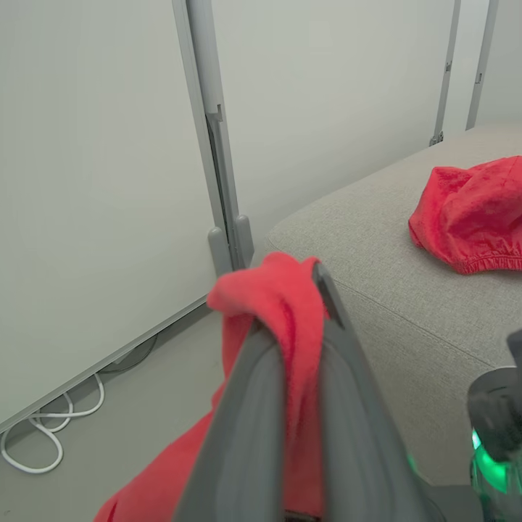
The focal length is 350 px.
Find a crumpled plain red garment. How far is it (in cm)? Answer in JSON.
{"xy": [491, 211], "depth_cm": 40.6}
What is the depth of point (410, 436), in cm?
44.1
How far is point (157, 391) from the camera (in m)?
0.734
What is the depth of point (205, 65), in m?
0.666
